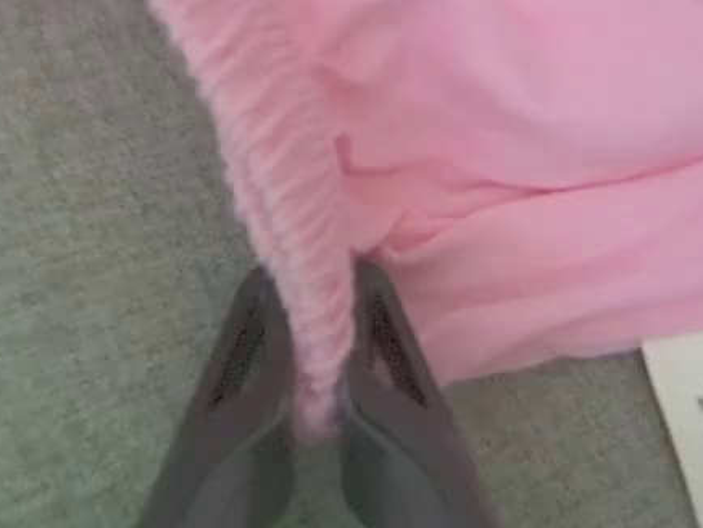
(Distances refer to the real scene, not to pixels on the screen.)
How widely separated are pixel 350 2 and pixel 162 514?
0.221ft

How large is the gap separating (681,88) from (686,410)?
1.81 inches

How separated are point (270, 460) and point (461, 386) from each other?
1.54 inches

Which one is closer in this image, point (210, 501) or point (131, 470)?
point (210, 501)

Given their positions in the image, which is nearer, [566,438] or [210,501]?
[210,501]

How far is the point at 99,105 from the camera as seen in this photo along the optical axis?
0.352 feet

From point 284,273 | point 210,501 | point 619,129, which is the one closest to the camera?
point 210,501

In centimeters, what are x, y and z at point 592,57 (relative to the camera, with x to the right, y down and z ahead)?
(3.5, -3.0, 11.3)

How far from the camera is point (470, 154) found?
0.358 ft

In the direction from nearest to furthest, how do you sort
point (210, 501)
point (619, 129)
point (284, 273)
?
point (210, 501) → point (284, 273) → point (619, 129)

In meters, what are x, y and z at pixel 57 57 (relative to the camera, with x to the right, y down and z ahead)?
(-0.041, -0.029, 0.108)

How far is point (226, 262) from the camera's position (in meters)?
0.104

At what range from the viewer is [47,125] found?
10.5 centimetres

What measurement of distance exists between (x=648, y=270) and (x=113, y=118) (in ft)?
0.252

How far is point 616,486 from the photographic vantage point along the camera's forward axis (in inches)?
4.30

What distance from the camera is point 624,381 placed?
114 millimetres

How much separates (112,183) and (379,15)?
0.042m

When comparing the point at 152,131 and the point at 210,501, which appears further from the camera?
the point at 152,131

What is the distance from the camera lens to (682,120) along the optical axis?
4.42 inches

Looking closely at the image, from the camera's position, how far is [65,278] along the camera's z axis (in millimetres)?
99

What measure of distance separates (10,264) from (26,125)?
1.9 cm

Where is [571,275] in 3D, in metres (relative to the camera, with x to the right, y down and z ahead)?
(0.030, 0.002, 0.109)

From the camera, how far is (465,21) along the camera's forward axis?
4.19 inches
